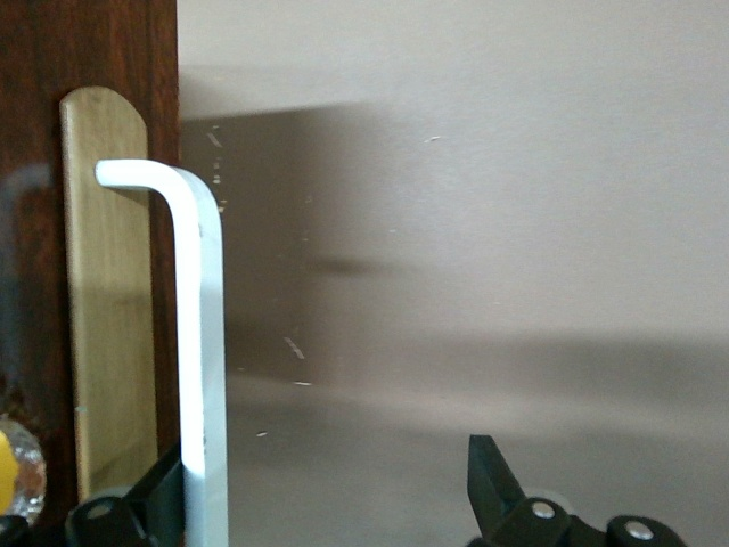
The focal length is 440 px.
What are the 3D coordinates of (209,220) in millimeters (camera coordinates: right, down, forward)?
(-42, -15, 117)

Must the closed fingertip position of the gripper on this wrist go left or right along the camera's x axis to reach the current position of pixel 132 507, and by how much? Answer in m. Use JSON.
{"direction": "left", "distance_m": 0.051}

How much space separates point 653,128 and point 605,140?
2.2 centimetres

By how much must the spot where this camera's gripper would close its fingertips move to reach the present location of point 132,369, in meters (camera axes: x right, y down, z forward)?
(-0.063, -0.034, -0.028)

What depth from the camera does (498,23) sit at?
9.08 inches

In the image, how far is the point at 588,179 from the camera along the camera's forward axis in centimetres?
22.5

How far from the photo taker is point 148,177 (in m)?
0.118

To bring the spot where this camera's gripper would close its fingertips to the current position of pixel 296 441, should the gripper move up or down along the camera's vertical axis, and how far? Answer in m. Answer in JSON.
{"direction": "down", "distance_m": 0.043}

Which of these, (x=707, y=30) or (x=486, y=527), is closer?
(x=486, y=527)

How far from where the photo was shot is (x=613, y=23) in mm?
216

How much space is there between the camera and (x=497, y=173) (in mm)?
237

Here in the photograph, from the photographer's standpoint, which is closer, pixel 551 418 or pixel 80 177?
pixel 80 177

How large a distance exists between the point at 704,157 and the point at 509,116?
9.4 cm

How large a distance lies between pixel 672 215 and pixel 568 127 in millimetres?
67

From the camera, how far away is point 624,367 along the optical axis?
22.8cm

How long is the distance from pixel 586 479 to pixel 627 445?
29 millimetres

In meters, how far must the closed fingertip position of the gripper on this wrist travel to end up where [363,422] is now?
0.110

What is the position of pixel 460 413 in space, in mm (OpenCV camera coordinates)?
(53, 77, 254)

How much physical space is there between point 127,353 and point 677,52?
10.59 inches

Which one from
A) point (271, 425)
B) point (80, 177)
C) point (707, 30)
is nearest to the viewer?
point (80, 177)

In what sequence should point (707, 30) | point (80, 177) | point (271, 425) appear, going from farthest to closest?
point (271, 425), point (707, 30), point (80, 177)

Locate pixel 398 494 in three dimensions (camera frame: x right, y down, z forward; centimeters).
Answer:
(1.8, 13.2, 26.9)

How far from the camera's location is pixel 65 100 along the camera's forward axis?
0.117 meters

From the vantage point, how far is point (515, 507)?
106 millimetres

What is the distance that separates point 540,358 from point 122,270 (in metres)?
0.204

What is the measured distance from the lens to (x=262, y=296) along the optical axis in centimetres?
28.2

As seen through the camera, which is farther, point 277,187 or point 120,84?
point 277,187
